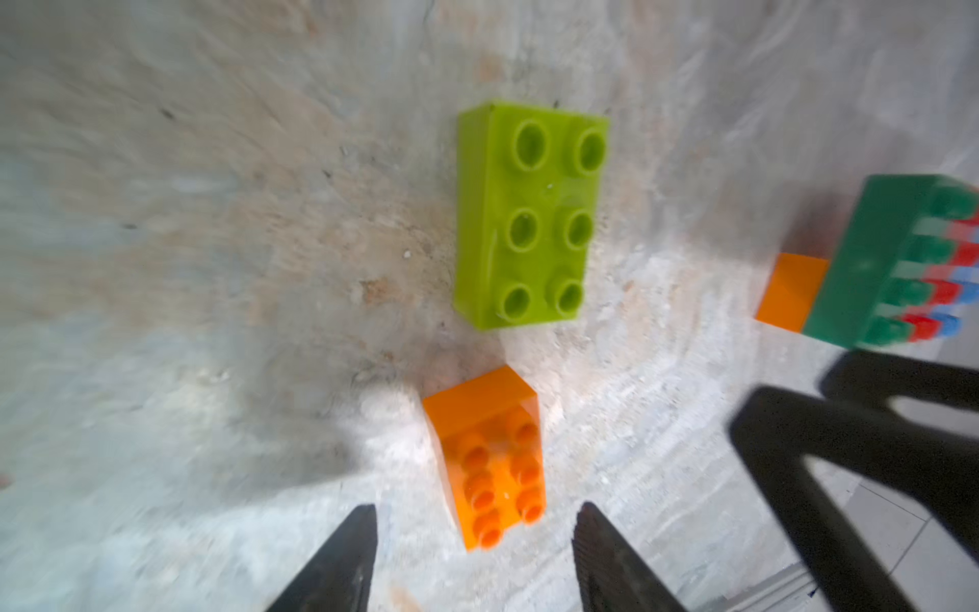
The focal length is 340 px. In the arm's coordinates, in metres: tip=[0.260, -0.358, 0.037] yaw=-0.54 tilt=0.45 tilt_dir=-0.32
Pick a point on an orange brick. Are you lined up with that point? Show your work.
Orange brick: at (484, 417)
Going straight down, the gripper lands at: (472, 507)
Offset right in the picture ≈ 0.005 m
Offset up in the picture ≈ 0.025 m
Picture right, in the arm's axes = (cos(yaw), sin(yaw)) = (cos(-0.54), sin(-0.54)) = (0.858, -0.514)
Picture up, in the arm's axes = (-sin(yaw), cos(yaw)) = (0.514, 0.858)
Move = offset right × picture right + offset up × picture up = 0.005 × (0.858, -0.514) + 0.025 × (0.514, 0.858) = (0.017, 0.019) m
New position = tip + move = (0.260, -0.358) + (0.017, 0.019) = (0.277, -0.339) m
Length of the move = √(0.017² + 0.019²) = 0.025 m
Lined up (within 0.02 m)? 0.025 ≥ 0.02, so no
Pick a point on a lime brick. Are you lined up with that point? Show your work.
Lime brick: at (532, 154)
Going straight down, the gripper lands at: (472, 507)
Offset right in the picture ≈ 0.018 m
Offset up in the picture ≈ 0.087 m
Picture right, in the arm's axes = (cos(yaw), sin(yaw)) = (cos(-0.54), sin(-0.54)) = (0.858, -0.514)
Picture up, in the arm's axes = (-sin(yaw), cos(yaw)) = (0.514, 0.858)
Move = offset right × picture right + offset up × picture up = 0.018 × (0.858, -0.514) + 0.087 × (0.514, 0.858) = (0.060, 0.065) m
New position = tip + move = (0.260, -0.358) + (0.060, 0.065) = (0.320, -0.293) m
Length of the move = √(0.060² + 0.065²) = 0.088 m
Lined up (within 0.02 m)? 0.088 ≥ 0.02, so no
